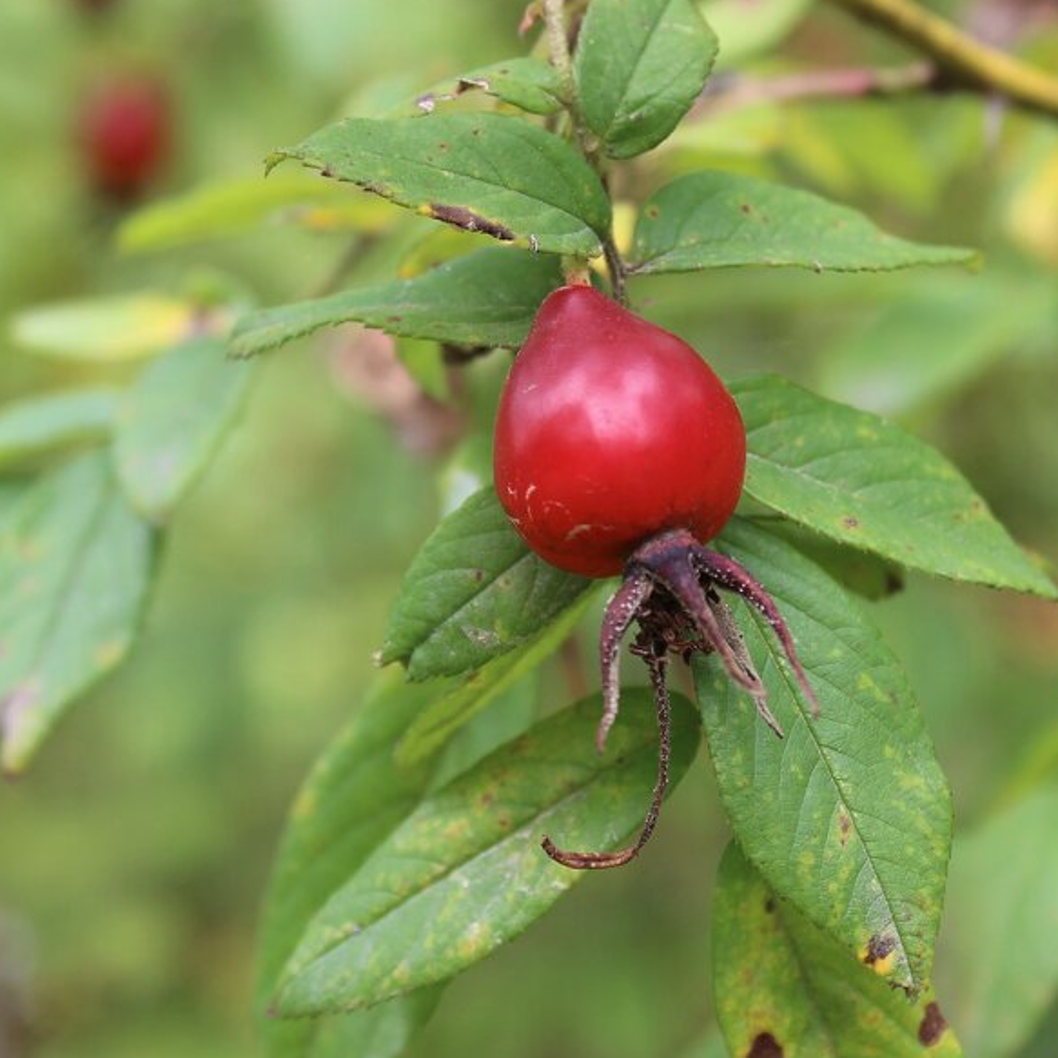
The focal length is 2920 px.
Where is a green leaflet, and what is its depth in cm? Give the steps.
Pixel: (833, 770)
Opposite edges: (746, 523), (908, 988)
Size in pixels = √((908 - 746)² + (988 - 523)²) = 492 px
True size ≈ 3.4 cm
Distance = focal length · true size / size in pixels = 2920 · 3.4 / 492 = 20.2 cm
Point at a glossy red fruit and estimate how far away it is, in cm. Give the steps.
Pixel: (612, 436)
Opposite edges: (570, 285), (641, 541)
Size in pixels = √((641 - 570)² + (541 - 285)²) = 266 px
True size ≈ 1.8 cm
Distance = focal length · true size / size in pixels = 2920 · 1.8 / 266 = 19.8 cm
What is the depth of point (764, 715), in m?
0.199
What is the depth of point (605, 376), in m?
0.197
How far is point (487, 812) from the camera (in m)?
0.211
